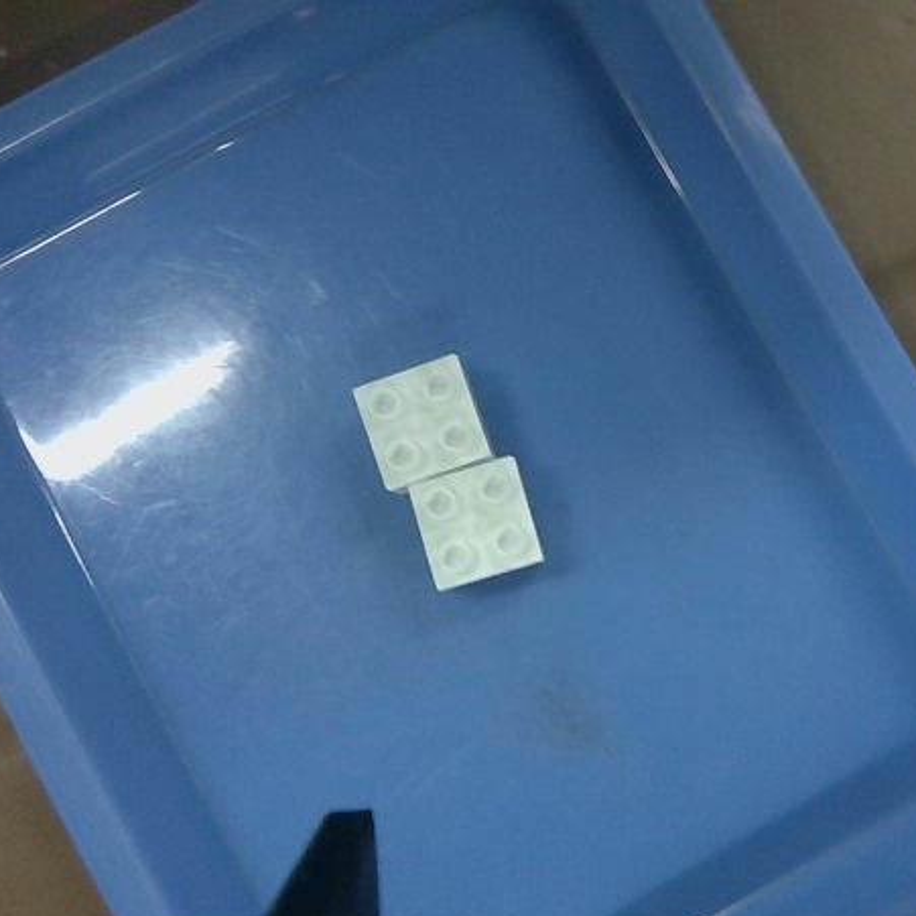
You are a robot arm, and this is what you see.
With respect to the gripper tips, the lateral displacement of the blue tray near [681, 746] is 1.6 cm right.
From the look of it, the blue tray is 28.5 cm from the camera.
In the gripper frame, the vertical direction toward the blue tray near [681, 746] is down.
